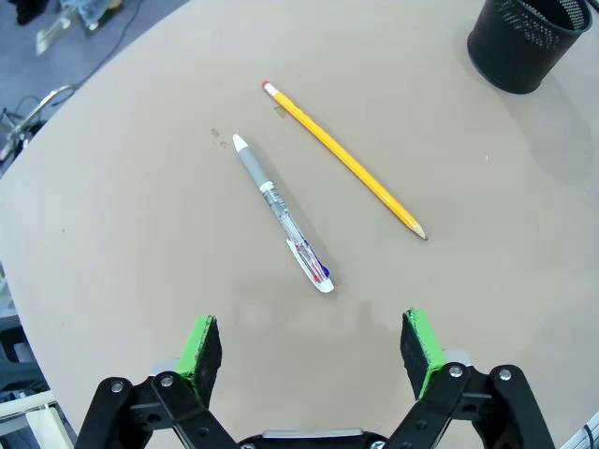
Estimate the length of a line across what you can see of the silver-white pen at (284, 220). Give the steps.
True size ≈ 13.9 cm
Edges: (233, 140), (329, 291)
Apparent size = √((329 − 233)² + (291 − 140)²) = 179 px
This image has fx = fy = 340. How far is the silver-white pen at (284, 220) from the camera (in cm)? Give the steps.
Depth = focal length × true size ÷ apparent size = 340 × 13.9 ÷ 179 = 26.4 cm
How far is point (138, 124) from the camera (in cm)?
28.5
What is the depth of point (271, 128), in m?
0.264
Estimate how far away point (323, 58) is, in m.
0.265
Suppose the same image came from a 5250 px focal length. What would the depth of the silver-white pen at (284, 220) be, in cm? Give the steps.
Depth = focal length × true size ÷ apparent size = 5250 × 13.9 ÷ 179 = 407.7 cm
